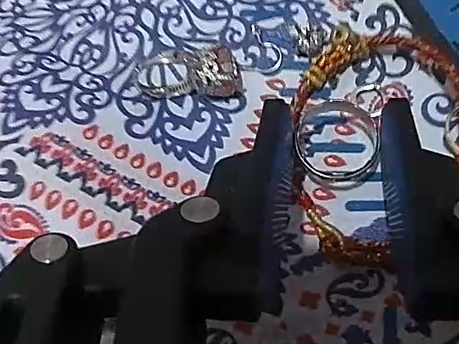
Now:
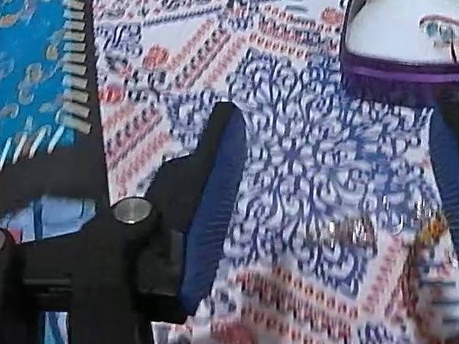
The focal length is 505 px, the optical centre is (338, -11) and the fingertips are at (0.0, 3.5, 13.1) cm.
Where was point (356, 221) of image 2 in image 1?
[209, 54]
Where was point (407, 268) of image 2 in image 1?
[289, 126]
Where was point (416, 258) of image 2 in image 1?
[303, 111]
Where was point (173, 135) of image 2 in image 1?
out of view
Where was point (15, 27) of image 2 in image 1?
out of view
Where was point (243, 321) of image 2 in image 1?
[31, 203]
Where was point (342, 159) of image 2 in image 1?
out of view
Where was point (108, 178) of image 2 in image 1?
out of view
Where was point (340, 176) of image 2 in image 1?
[196, 0]
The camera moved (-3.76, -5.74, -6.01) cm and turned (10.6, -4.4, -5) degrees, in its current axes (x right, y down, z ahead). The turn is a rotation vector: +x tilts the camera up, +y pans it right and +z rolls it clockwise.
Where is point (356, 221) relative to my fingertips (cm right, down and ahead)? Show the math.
Same point in image 1: (209, 54)
Lens distortion: large, but it has little effect on this depth
Without the rotation = (209, 54) rotated by (-10.6, 4.4, 5) degrees = (236, 140)
Shift in x = 236 − 356 = -120 px
Pixels from centre = 236 − 338 = -102 px
Depth = (focal length × move right − pixels from centre × move ahead) ÷ shift = (505 × (-3.76) − (-102) × (-6.01)) ÷ (-120) = (-1898.8 − 613.02) ÷ (-120) = -2511.82 ÷ (-120) = 20.9 cm
Right of the camera ≈ 0.8 cm
Down from the camera ≈ 10.4 cm
From the fingertips = (right, down, depth) − fingertips = (0.8, 10.4, 20.9) − (0.0, 3.5, 13.1) = (0.8, 6.9, 7.8) cm
Between the fingers? no
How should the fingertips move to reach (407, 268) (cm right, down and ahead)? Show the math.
Same point in image 1: (289, 126)
Lens distortion: too large to triangulate
Depth ≈ 19.0 cm
Right of the camera ≈ 2.9 cm
Down from the camera ≈ 11.9 cm
From the fingertips = (right, down, depth) − fingertips = (2.9, 11.9, 19.0) − (0.0, 3.5, 13.1) = (2.9, 8.4, 5.9) cm
Between the fingers? no
